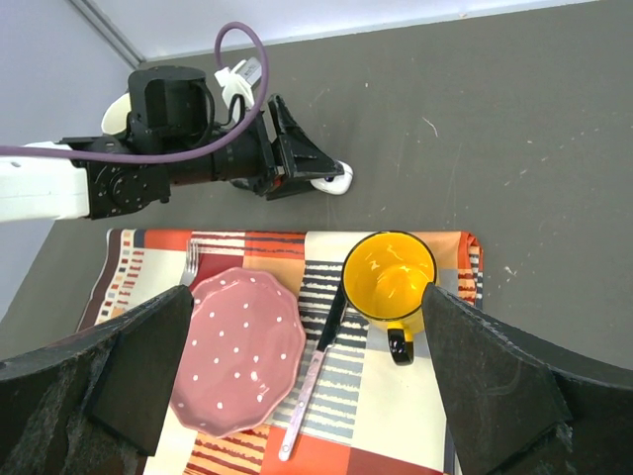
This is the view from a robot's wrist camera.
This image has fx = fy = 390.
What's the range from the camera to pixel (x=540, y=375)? approx. 7.3 cm
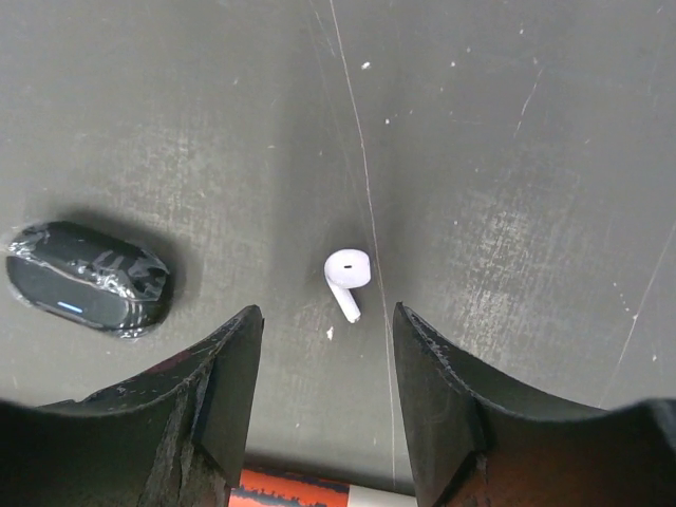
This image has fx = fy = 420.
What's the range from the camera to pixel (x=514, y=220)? approx. 15.6 cm
